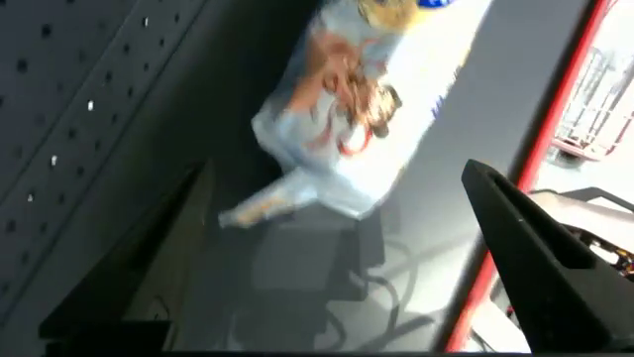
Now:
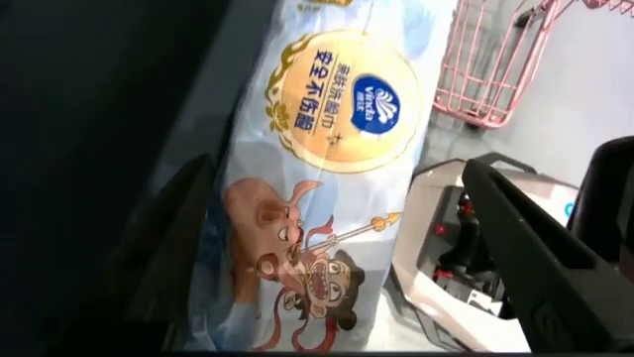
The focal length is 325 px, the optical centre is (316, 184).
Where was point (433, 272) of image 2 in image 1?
[507, 307]
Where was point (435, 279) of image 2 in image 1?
[509, 313]
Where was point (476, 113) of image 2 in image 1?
[577, 142]
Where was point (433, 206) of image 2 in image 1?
hidden
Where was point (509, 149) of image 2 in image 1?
[613, 185]
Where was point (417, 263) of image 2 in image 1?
[491, 294]
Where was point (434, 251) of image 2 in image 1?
hidden
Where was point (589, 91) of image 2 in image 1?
out of view
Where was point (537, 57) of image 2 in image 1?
out of view
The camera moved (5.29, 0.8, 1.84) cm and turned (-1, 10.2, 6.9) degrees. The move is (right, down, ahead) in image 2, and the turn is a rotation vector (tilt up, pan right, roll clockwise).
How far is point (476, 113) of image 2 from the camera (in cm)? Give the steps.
In image 1: (577, 142)
Lens distortion: small
With the camera's turn undone = (577, 142) rotated by (1, -10.2, -6.9) degrees = (487, 117)
Parallax in x = 487 - 476 = 11 px
Pixels from centre = 487 - 316 = 171 px
Depth = (focal length · move right - pixels from centre · move ahead) / parallax = (325 · 5.29 - 171 · 1.84) / 11 = (1719.25 - 314.64) / 11 = 1404.61 / 11 = 127.7 cm
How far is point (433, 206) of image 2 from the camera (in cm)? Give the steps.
In image 1: hidden, so can't triangulate
Depth by eye ≈ 101.2 cm
